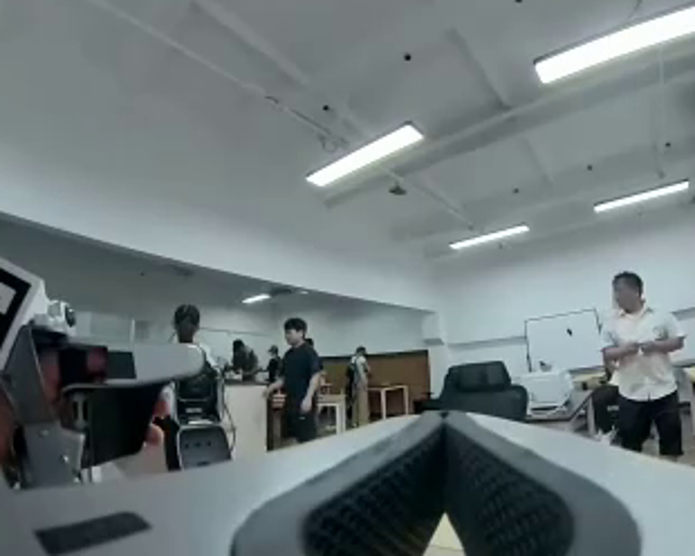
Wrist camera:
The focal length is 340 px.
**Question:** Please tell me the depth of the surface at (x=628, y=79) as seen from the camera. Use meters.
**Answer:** 2.06 m

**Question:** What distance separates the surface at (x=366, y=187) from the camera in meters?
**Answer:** 4.41 m

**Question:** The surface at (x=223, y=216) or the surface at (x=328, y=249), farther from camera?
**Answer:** the surface at (x=328, y=249)

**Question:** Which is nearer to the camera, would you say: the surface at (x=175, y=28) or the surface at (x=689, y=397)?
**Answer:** the surface at (x=175, y=28)

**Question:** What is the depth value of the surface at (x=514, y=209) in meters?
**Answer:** 4.36 m

